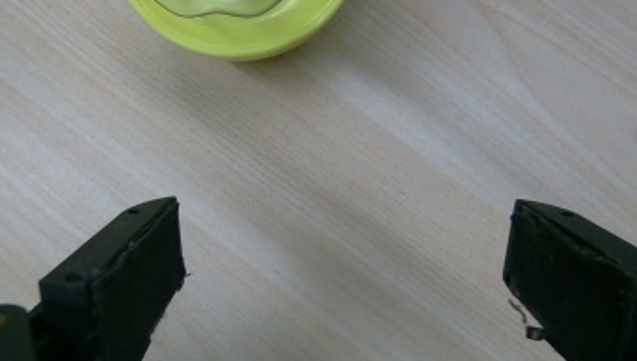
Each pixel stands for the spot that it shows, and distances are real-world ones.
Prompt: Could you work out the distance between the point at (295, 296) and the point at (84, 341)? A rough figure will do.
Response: 112 millimeters

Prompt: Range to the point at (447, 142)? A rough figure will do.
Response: 174 millimeters

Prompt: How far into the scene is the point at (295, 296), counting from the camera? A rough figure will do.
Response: 169 millimeters

